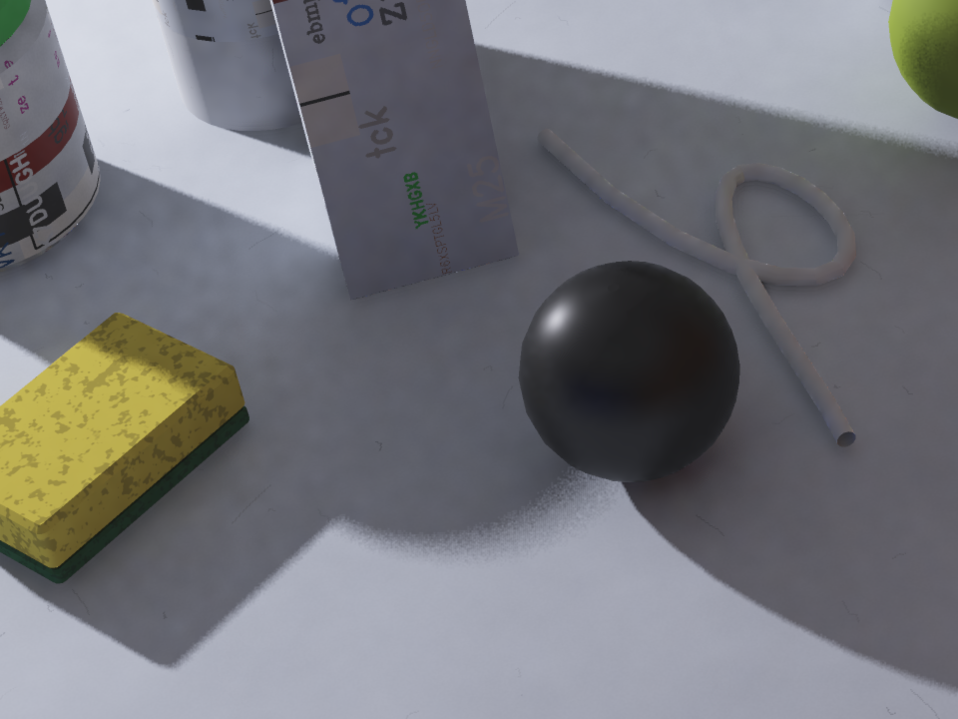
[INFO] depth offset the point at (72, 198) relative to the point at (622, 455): 16.7 cm.
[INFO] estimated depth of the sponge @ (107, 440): 92.2 cm.
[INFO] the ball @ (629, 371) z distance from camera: 85.8 cm.
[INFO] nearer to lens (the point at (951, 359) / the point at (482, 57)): The point at (951, 359).
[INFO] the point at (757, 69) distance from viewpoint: 105.2 cm.
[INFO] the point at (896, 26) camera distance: 98.6 cm.
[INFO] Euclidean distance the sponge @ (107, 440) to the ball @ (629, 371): 17.4 cm.
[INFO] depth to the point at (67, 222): 103.7 cm.
